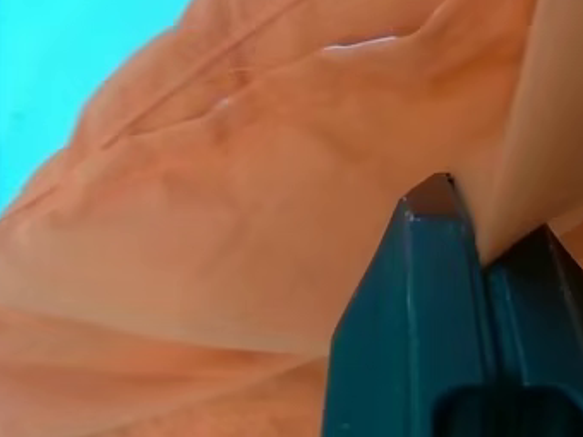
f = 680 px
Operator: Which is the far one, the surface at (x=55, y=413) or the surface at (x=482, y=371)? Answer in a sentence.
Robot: Out of the surface at (x=55, y=413) and the surface at (x=482, y=371), the one further from the camera is the surface at (x=55, y=413).
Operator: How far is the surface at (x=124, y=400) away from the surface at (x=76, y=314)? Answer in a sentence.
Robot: A string stretched from the surface at (x=124, y=400) to the surface at (x=76, y=314) would measure 0.020 m.
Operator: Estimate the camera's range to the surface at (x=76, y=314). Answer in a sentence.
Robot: Relative to the camera, the surface at (x=76, y=314) sits at a depth of 0.136 m.
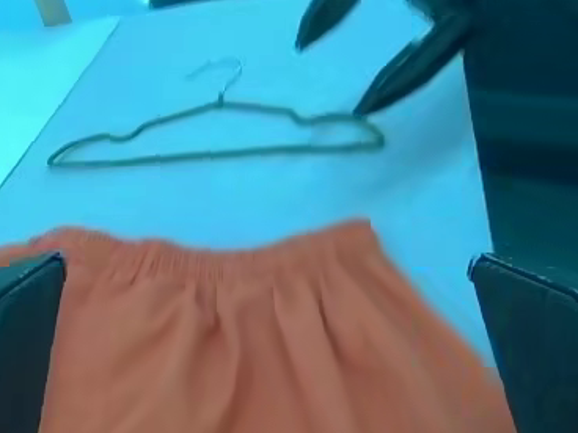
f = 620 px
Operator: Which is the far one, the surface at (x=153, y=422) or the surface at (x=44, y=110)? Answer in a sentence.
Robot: Out of the surface at (x=153, y=422) and the surface at (x=44, y=110), the one further from the camera is the surface at (x=44, y=110).
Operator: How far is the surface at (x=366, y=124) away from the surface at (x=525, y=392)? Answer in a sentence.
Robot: A string stretched from the surface at (x=366, y=124) to the surface at (x=525, y=392) would measure 0.425 m.
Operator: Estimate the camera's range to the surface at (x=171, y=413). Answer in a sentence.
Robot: Relative to the camera, the surface at (x=171, y=413) sits at a depth of 0.289 m.
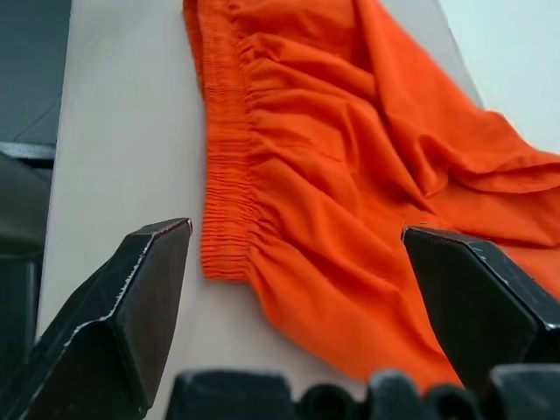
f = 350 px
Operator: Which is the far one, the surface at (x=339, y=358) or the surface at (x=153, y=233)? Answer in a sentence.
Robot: Out of the surface at (x=339, y=358) and the surface at (x=153, y=233), the one further from the camera is the surface at (x=339, y=358).
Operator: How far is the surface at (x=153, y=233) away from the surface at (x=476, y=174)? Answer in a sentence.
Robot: A string stretched from the surface at (x=153, y=233) to the surface at (x=476, y=174) would measure 0.250 m.
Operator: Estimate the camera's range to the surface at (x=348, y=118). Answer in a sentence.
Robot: Relative to the camera, the surface at (x=348, y=118) sits at a depth of 0.239 m.
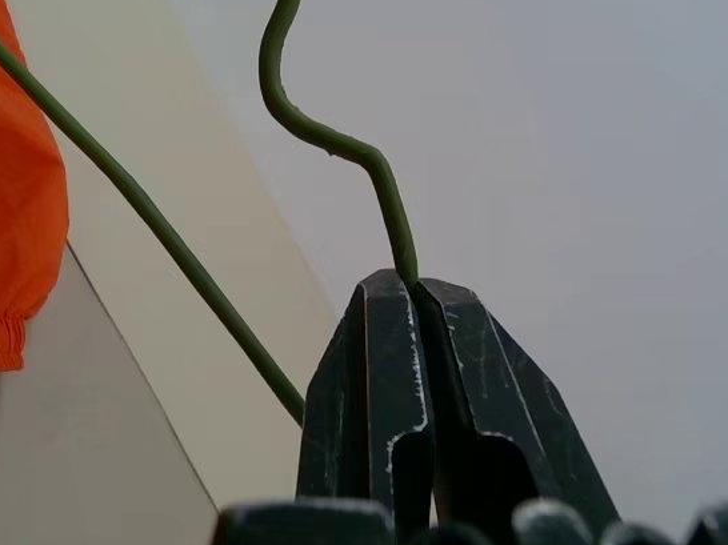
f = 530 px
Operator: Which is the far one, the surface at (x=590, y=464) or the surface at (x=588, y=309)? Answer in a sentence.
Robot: Out of the surface at (x=590, y=464) and the surface at (x=588, y=309), the one further from the camera is the surface at (x=588, y=309).
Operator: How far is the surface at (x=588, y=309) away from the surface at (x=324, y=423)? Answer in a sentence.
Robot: A string stretched from the surface at (x=588, y=309) to the surface at (x=324, y=423) would measure 0.580 m.
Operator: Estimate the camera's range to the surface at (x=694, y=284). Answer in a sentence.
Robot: Relative to the camera, the surface at (x=694, y=284) sits at a depth of 0.556 m.
